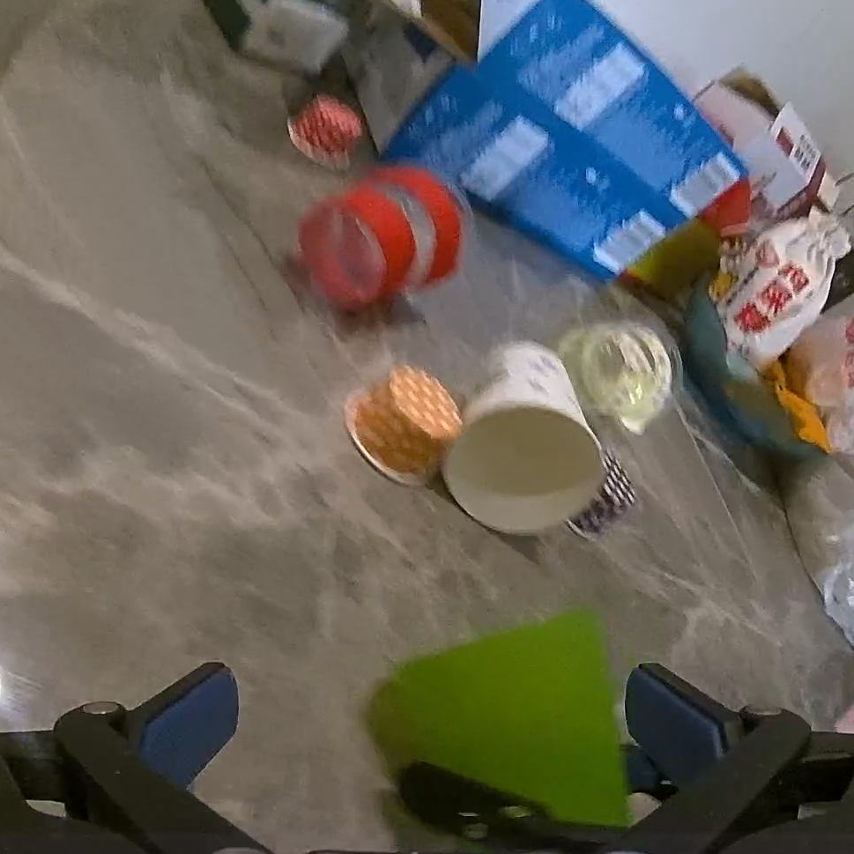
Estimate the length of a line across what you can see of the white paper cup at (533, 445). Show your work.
Physical span ≈ 6.9 cm
Edges: (465, 411), (602, 480)
Span in the image = sqrt((602 - 465)^2 + (480 - 411)^2) = 153 px
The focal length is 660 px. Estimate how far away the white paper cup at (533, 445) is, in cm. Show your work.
Distance from the camera = focal length * physical span / span in the image = 660 * 6.9 / 153 = 29.8 cm
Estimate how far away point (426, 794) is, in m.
0.18
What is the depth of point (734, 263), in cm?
59.7
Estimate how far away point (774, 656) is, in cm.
46.3
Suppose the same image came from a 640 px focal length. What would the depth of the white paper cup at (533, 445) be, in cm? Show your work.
Distance from the camera = focal length * physical span / span in the image = 640 * 6.9 / 153 = 28.9 cm
